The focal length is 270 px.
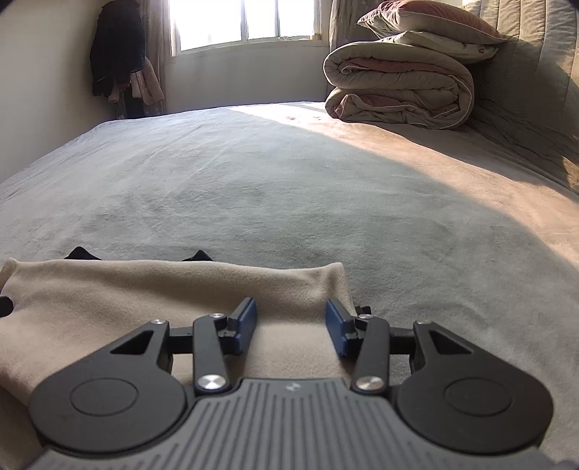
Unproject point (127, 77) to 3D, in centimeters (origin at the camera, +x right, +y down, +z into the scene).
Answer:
(-138.5, -138.9, 166.3)

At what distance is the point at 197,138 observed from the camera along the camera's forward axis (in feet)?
2.06

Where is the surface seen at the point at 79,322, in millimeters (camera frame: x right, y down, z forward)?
(-134, 52, 126)

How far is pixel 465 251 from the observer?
22.0 cm

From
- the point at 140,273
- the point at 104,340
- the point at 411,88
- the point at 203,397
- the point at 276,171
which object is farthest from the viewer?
the point at 411,88

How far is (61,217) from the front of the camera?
314 millimetres

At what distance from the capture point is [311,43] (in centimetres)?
181.3

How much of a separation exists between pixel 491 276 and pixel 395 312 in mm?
109

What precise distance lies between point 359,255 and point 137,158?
1.814ft

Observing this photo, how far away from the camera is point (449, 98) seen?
648 mm

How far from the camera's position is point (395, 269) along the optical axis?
20.4cm

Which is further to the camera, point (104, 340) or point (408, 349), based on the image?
point (104, 340)

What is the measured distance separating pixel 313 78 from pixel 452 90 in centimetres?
165.7

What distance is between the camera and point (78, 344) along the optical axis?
115 millimetres

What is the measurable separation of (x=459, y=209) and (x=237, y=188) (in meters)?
0.29

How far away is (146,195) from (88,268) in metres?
0.22

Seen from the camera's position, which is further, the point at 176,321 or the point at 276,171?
the point at 276,171

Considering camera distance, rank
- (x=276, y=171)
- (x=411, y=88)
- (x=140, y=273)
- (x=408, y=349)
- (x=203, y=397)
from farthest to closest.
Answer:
1. (x=411, y=88)
2. (x=276, y=171)
3. (x=140, y=273)
4. (x=408, y=349)
5. (x=203, y=397)

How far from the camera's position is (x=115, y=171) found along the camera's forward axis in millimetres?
470

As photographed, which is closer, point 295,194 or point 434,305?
point 434,305

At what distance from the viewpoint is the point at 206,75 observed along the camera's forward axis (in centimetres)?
198.9

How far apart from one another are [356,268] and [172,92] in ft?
8.49

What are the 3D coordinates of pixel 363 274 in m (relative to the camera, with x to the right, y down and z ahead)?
(0.057, 0.027, 0.203)
